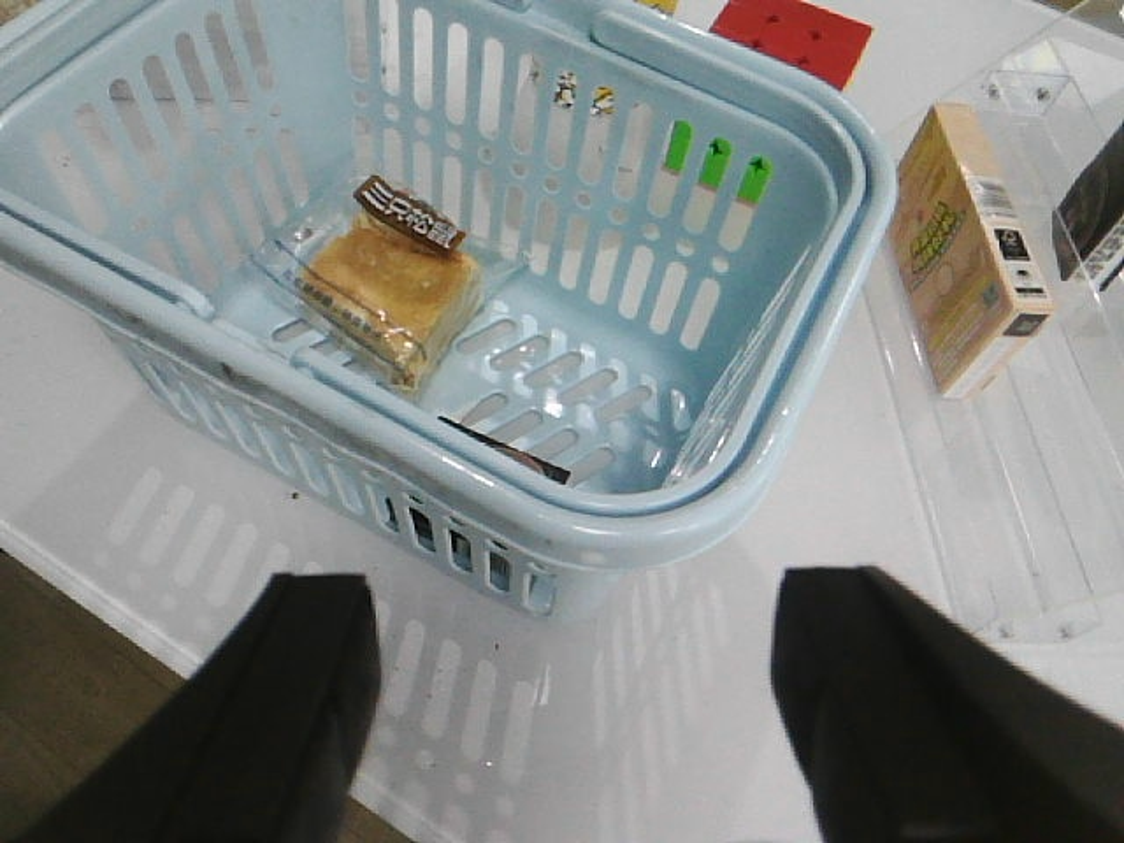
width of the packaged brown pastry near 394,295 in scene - 7.7 centimetres
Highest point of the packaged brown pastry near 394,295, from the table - 5.6 centimetres
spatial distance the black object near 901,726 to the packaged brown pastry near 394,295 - 38.6 centimetres
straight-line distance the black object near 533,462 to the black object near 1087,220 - 31.2 centimetres
